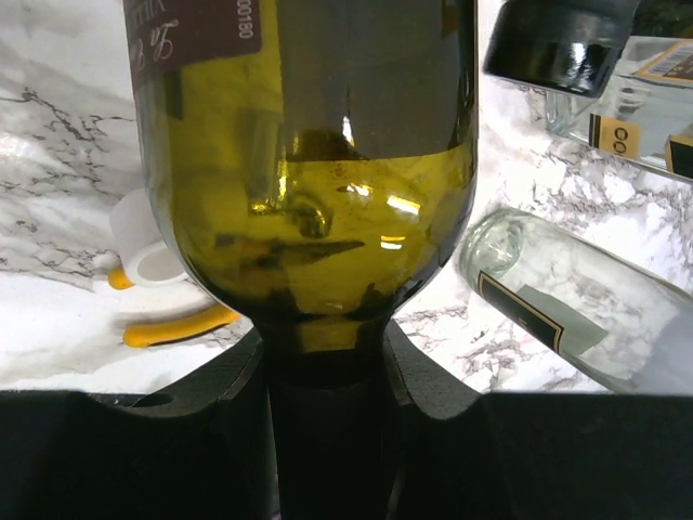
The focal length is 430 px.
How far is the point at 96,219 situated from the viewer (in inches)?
8.34

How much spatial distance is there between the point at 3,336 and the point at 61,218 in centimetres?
7.2

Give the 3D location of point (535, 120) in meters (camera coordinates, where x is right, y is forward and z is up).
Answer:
(0.146, 0.332, 0.114)

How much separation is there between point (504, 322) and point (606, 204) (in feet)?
0.54

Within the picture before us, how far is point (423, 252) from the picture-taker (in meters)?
0.08

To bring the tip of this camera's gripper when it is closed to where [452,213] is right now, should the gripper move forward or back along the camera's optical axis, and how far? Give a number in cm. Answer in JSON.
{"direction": "back", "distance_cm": 6.5}

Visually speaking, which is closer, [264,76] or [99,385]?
[264,76]

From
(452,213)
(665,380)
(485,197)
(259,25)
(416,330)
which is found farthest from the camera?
(416,330)

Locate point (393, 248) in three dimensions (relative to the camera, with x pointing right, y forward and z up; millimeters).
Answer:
(8, 78, 3)

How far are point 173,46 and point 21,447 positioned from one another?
0.200 ft

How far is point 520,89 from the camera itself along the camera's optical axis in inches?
12.14

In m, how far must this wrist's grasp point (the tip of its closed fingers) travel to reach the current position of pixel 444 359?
0.32

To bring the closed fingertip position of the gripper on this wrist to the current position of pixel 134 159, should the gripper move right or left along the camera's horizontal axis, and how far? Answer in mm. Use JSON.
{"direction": "left", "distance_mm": 99}

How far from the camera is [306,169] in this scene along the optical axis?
70mm

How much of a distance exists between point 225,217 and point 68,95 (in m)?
0.16

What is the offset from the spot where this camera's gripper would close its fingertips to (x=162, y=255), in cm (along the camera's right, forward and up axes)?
(-7.6, 3.7, 2.3)

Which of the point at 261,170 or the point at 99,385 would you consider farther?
the point at 99,385

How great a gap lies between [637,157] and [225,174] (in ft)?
1.02

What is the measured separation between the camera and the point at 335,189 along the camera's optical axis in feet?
0.23

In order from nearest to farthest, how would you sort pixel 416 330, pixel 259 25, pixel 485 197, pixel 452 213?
pixel 259 25 < pixel 452 213 < pixel 485 197 < pixel 416 330

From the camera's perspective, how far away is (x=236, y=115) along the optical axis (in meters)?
0.07

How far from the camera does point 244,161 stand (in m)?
0.07

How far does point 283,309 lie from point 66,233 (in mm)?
181

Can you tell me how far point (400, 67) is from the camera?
0.225 ft

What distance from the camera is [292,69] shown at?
0.07 metres

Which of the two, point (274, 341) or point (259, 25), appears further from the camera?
point (274, 341)

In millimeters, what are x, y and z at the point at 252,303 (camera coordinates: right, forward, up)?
(-19, 83, -8)
